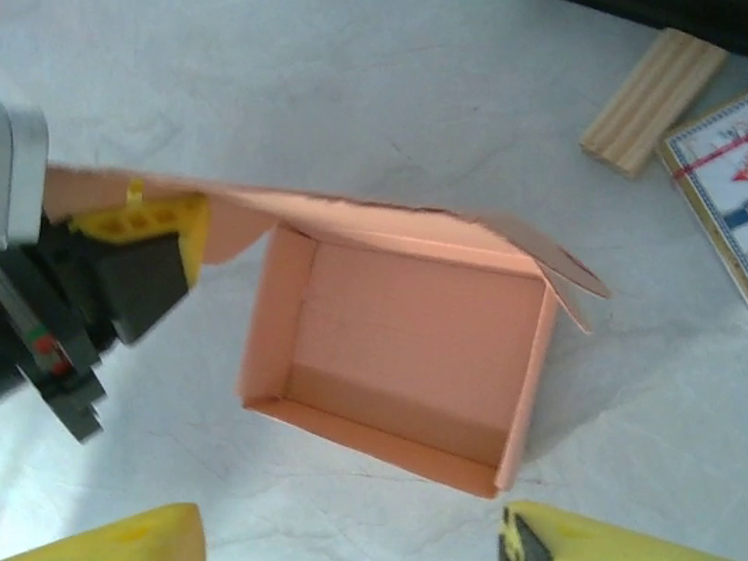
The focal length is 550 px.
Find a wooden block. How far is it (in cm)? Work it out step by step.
Position in the image: (679, 62)
Edges: (627, 79), (676, 117)
Span in the image = sqrt((676 - 627)^2 + (117 - 79)^2) = 62 px
Physical span ≈ 2.8 cm
Depth = focal length * physical span / span in the image = 550 * 2.8 / 62 = 24.8 cm
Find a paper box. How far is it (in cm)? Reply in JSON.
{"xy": [401, 325], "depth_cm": 31.2}
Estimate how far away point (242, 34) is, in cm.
39.7
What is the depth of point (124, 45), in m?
0.468
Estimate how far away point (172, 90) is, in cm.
43.3
